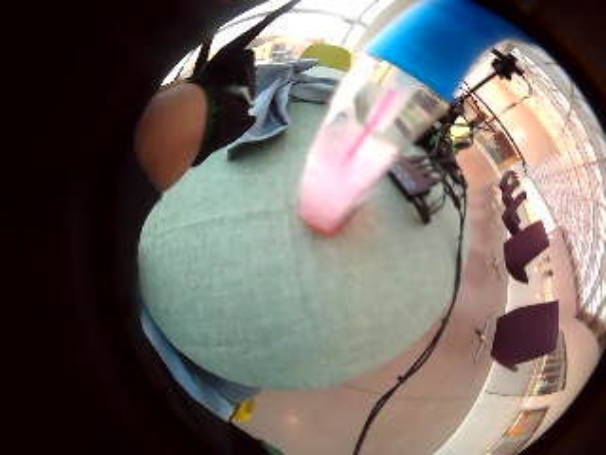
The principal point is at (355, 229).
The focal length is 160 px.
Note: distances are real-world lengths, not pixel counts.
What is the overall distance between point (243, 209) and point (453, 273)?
30.9 cm

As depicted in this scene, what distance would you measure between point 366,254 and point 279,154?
0.173 metres

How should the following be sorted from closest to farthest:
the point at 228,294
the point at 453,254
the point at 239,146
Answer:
the point at 228,294 < the point at 239,146 < the point at 453,254

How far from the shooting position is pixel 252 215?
14.5 cm

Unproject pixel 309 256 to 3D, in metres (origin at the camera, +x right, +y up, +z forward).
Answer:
(-0.045, -0.027, 0.149)

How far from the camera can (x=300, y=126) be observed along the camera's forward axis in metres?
0.206

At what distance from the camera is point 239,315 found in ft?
0.348

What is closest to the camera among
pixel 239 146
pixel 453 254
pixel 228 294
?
pixel 228 294

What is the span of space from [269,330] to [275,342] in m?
0.013

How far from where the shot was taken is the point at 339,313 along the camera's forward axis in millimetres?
138

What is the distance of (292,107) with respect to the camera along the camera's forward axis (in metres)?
0.217

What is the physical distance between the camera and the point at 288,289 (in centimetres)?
13.2

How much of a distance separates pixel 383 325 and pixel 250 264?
0.503 ft

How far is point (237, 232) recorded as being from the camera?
13.5 cm

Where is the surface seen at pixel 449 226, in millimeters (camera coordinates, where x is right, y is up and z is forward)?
(170, 5, 248)

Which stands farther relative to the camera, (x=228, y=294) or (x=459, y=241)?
(x=459, y=241)

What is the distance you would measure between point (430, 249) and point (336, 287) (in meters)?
0.148

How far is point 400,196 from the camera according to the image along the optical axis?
22.7 cm

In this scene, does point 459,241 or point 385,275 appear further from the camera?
point 459,241

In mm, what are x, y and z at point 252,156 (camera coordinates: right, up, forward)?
(-138, 98, 164)

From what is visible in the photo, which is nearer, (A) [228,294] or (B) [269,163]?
(A) [228,294]

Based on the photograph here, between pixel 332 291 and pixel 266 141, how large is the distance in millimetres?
219

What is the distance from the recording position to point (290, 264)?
0.141 metres
